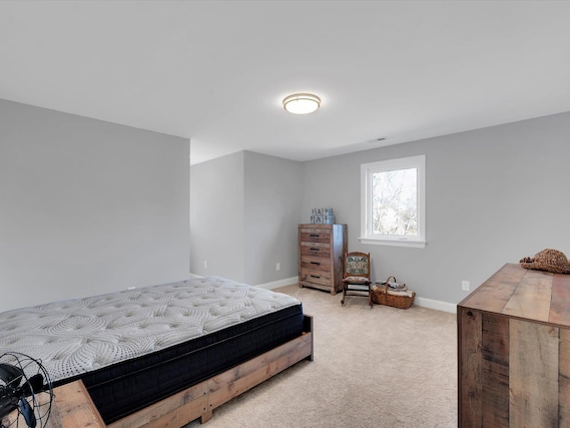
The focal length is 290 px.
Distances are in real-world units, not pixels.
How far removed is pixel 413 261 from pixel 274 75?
3.26 metres

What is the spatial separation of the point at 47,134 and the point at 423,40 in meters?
3.47

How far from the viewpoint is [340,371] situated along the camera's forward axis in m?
2.37

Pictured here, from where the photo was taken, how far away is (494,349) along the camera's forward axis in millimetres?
1030

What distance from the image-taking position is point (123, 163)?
3434mm

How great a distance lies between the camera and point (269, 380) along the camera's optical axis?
2.24m

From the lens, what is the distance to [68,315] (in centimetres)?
199

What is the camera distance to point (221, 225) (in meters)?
5.20

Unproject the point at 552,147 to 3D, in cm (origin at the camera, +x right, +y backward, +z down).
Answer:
(290, -313, -72)

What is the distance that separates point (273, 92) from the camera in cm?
254

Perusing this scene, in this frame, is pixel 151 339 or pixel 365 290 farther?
pixel 365 290

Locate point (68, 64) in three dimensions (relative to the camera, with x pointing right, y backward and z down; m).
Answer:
(-1.56, -2.07, -1.08)

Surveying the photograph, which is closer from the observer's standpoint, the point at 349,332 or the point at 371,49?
the point at 371,49

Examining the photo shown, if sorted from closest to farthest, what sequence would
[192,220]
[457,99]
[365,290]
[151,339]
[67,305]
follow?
[151,339] < [67,305] < [457,99] < [365,290] < [192,220]

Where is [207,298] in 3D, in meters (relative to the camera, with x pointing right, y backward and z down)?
(-0.64, -2.40, 0.70)

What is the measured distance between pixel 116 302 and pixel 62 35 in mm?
1872

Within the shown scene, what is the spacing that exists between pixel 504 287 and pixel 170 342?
1813mm

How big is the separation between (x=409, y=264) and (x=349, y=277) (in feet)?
2.91

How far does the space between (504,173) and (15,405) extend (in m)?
4.36

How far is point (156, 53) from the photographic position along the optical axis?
194 centimetres

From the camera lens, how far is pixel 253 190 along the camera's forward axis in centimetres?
487

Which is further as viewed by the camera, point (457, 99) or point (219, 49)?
point (457, 99)

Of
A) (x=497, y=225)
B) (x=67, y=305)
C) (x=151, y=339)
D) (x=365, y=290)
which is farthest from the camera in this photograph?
(x=365, y=290)
